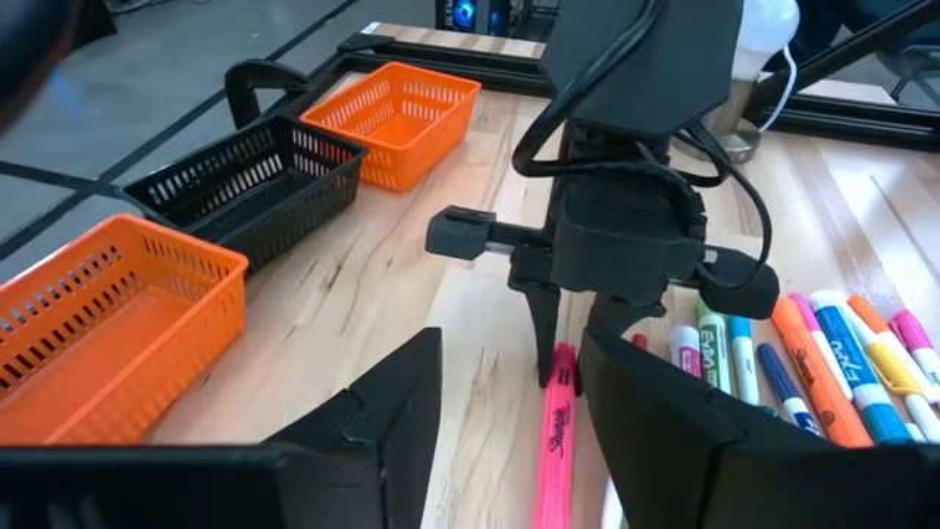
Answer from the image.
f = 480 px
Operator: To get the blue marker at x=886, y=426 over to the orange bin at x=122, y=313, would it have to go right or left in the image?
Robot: left
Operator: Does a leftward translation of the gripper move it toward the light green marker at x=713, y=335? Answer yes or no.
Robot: no
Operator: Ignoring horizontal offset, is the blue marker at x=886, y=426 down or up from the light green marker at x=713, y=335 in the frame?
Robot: down
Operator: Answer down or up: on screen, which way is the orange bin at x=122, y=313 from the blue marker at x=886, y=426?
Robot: up
